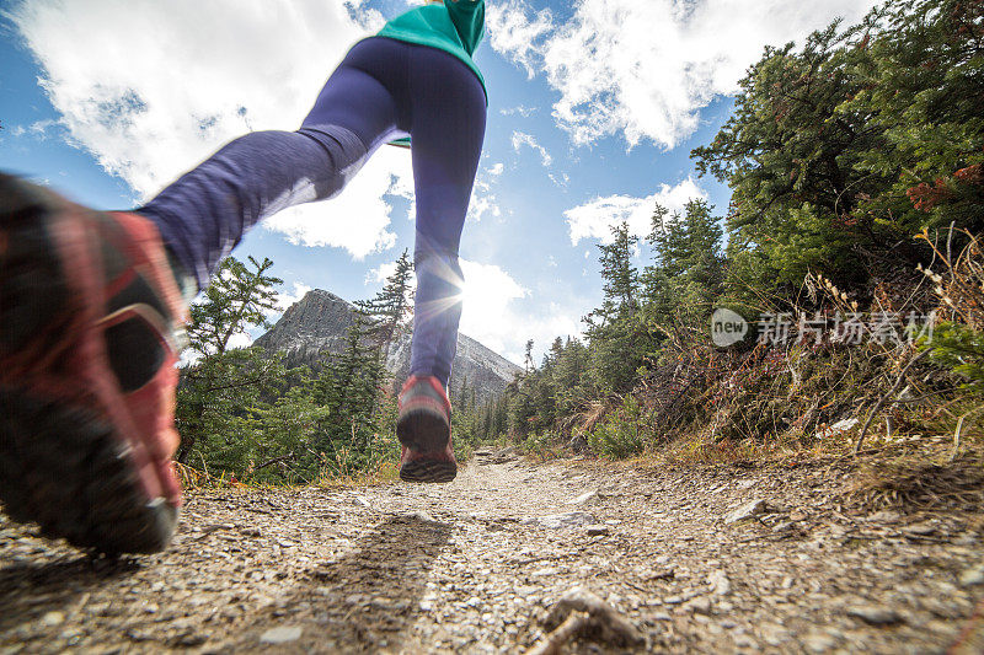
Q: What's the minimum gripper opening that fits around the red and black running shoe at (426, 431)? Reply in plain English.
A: For the red and black running shoe at (426, 431), the width is 3.2 inches.
